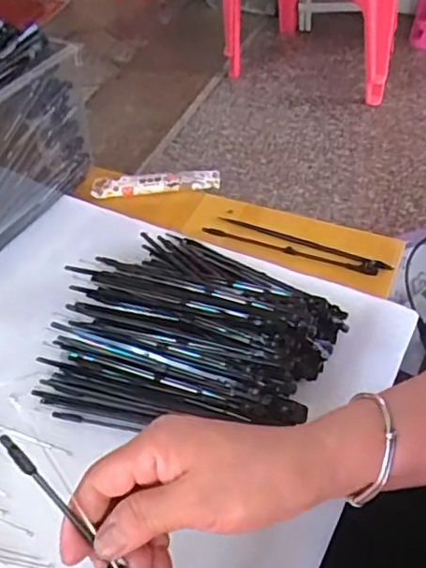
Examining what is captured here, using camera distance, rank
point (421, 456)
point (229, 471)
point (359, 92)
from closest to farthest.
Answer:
point (229, 471)
point (421, 456)
point (359, 92)

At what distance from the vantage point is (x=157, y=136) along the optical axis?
1596mm

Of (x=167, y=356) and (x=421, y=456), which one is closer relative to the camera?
(x=421, y=456)

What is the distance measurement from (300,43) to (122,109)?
0.571 meters

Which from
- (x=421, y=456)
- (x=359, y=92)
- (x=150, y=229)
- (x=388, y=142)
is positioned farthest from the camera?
(x=359, y=92)

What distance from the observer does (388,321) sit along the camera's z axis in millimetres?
476

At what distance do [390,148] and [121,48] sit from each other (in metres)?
0.983

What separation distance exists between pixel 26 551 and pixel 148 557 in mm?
114

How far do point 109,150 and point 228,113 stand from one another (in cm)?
34.0

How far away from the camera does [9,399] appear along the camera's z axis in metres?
0.460

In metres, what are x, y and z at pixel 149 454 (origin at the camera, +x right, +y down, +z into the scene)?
(-0.031, 0.084, 0.290)

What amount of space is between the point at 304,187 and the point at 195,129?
14.72 inches

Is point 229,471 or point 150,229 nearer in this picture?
point 229,471

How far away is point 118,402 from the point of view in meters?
0.442

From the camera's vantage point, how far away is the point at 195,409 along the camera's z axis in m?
0.420

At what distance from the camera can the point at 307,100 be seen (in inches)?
65.22

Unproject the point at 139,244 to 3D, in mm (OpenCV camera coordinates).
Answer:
(-66, -36, 553)

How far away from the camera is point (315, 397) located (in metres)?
0.439

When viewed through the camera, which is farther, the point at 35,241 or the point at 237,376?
the point at 35,241

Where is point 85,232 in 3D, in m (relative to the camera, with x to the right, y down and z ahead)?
(-0.120, -0.049, 0.580)

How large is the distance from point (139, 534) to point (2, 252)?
1.161 ft

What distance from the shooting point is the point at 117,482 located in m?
0.293

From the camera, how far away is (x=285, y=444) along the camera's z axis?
0.291 meters
